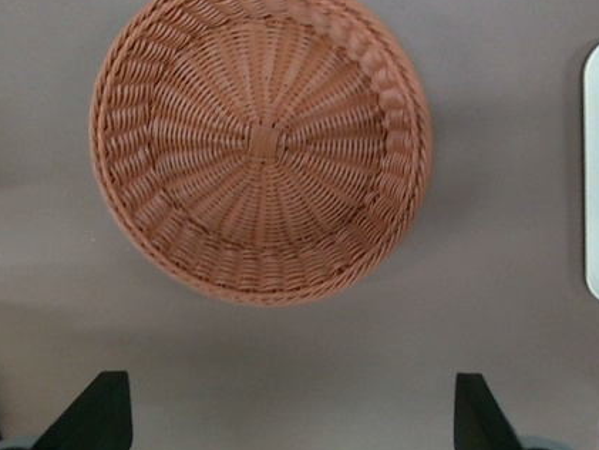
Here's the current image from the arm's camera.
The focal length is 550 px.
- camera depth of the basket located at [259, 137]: 511 mm.
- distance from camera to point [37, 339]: 624 mm.
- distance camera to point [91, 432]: 130 mm.
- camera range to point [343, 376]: 608 mm.
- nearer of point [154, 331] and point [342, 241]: Point [342, 241].
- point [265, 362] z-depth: 610 mm.
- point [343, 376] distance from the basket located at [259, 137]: 278 mm.
